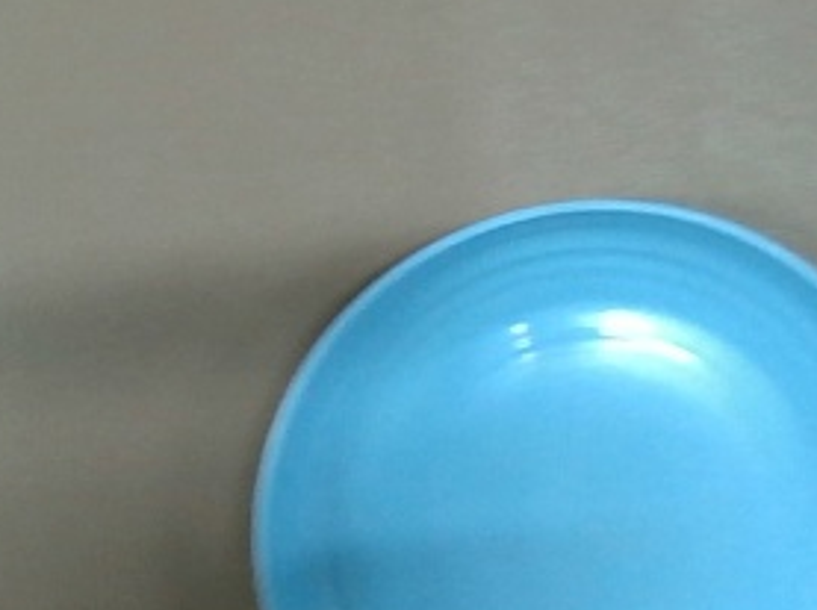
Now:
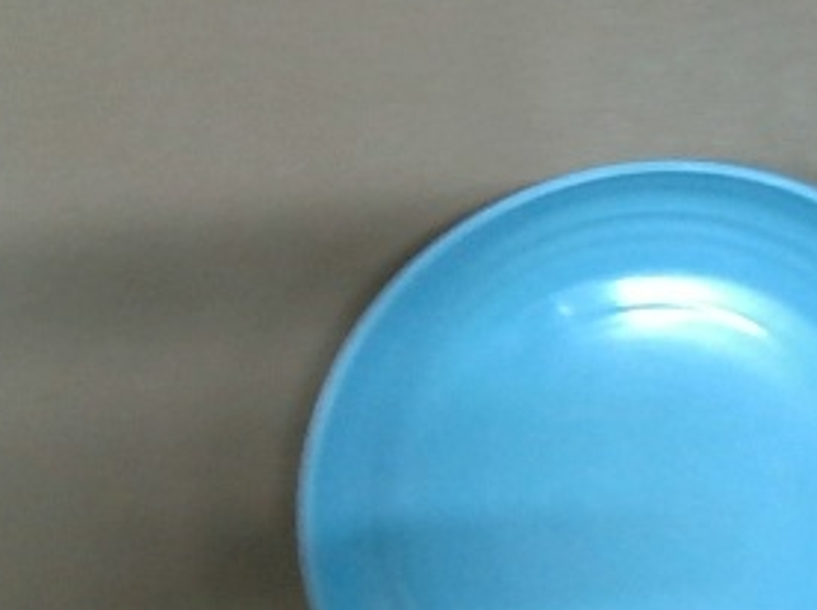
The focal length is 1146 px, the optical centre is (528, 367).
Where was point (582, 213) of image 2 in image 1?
[514, 253]
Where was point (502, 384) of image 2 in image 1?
[446, 416]
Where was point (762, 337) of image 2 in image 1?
[691, 363]
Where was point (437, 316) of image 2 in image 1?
[381, 354]
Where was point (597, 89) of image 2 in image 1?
[526, 136]
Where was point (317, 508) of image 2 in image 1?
[272, 539]
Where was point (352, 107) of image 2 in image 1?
[296, 160]
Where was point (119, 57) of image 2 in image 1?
[77, 120]
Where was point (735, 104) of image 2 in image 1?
[657, 145]
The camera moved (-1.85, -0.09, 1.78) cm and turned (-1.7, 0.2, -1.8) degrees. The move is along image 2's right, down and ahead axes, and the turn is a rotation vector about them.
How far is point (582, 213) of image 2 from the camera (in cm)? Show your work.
Match in image 1: (514, 253)
Lens distortion: small
Corrected for the turn = (514, 253) rotated by (1.7, -0.2, 1.8) degrees = (514, 218)
Disparity in x = 514 - 582 = -68 px
Pixels from centre = 514 - 528 = -14 px
Depth = (focal length * move right - pixels from centre * move ahead) / disparity = (1146 * (-1.85) - (-14) * 1.78) / (-68) = (-2120.1 - (-24.92)) / (-68) = -2095.18 / (-68) = 30.8 cm
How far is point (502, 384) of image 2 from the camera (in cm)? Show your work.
Match in image 1: (446, 416)
Lens distortion: small
Corrected for the turn = (446, 416) rotated by (1.7, -0.2, 1.8) degrees = (441, 379)
Disparity in x = 441 - 502 = -61 px
Pixels from centre = 441 - 528 = -87 px
Depth = (focal length * move right - pixels from centre * move ahead) / disparity = (1146 * (-1.85) - (-87) * 1.78) / (-61) = (-2120.1 - (-154.86)) / (-61) = -1965.24 / (-61) = 32.2 cm
